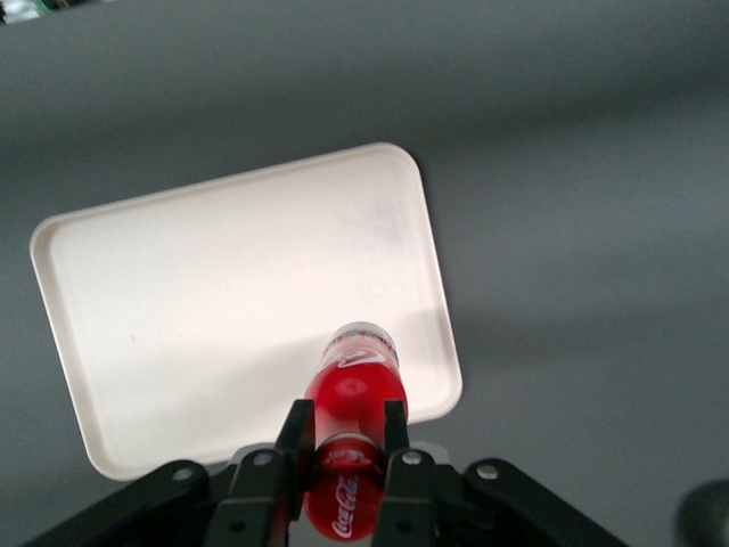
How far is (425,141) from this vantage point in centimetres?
41.4

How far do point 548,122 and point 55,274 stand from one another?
0.50 metres

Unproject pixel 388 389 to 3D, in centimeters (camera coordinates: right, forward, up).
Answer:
(0.9, 19.7, -5.2)

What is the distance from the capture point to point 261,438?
0.44m

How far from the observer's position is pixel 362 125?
16.24 inches

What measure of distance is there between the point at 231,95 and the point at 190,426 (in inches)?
12.83

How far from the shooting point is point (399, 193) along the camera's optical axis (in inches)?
16.44

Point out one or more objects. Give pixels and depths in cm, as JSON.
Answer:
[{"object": "coke bottle", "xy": [355, 393], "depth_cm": 18.7}, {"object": "tray", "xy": [205, 308], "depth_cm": 42.7}]

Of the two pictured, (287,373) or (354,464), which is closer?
(354,464)

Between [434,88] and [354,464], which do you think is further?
[434,88]

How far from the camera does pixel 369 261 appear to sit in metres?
0.42

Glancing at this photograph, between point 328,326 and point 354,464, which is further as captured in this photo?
point 328,326

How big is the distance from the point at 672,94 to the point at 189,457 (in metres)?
0.59

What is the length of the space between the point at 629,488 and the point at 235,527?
1.632 feet

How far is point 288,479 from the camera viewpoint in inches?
4.48

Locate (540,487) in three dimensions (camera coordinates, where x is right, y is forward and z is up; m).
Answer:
(0.038, 0.097, -0.048)

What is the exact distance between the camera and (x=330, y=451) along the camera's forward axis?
141 mm

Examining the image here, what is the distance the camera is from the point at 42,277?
42.3 cm
